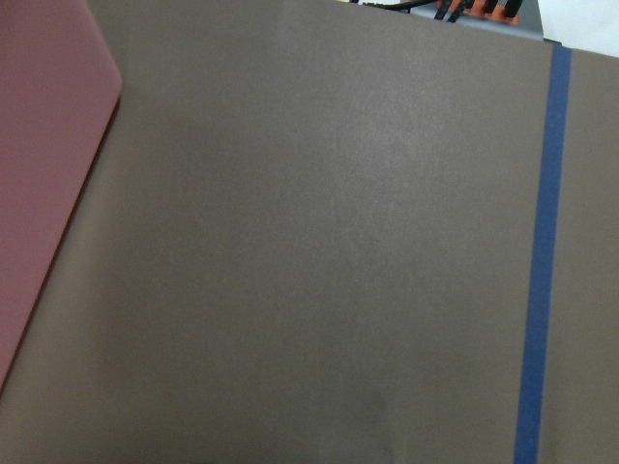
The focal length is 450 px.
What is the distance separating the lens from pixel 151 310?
184 millimetres

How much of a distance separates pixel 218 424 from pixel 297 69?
0.159 meters

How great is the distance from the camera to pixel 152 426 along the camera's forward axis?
175 millimetres

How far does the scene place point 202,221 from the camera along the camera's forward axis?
19.3 cm

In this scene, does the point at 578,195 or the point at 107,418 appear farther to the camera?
the point at 578,195

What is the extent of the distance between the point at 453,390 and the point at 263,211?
0.360ft

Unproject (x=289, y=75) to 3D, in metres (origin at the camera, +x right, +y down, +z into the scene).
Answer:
(-0.010, -0.072, 0.209)

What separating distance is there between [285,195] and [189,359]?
0.260ft

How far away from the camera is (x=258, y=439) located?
17.7 cm

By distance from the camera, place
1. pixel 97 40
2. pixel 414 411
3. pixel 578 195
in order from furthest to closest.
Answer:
pixel 578 195 > pixel 414 411 > pixel 97 40

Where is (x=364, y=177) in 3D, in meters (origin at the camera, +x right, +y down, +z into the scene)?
(0.024, -0.024, 0.202)

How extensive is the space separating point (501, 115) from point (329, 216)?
9.6 cm

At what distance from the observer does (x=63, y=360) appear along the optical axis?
0.178 metres

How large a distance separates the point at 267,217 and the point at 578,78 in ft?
0.549

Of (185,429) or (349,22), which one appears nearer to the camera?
(185,429)

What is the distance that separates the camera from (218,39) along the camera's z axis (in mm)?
210

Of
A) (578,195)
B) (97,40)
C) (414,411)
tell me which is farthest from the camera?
(578,195)

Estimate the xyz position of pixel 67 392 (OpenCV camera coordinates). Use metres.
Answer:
(-0.096, 0.064, 0.176)

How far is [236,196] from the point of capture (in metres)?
0.196

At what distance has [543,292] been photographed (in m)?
0.197

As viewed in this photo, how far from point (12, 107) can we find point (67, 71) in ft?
0.100

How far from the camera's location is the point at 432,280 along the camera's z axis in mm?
194

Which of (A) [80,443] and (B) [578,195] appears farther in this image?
(B) [578,195]
